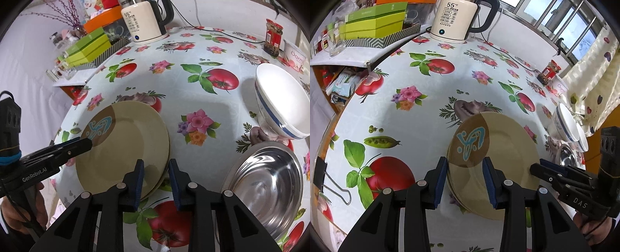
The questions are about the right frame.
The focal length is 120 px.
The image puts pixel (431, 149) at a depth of 15.4 centimetres.
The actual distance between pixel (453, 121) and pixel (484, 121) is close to 5.0 centimetres.
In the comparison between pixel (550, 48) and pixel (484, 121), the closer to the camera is pixel (484, 121).
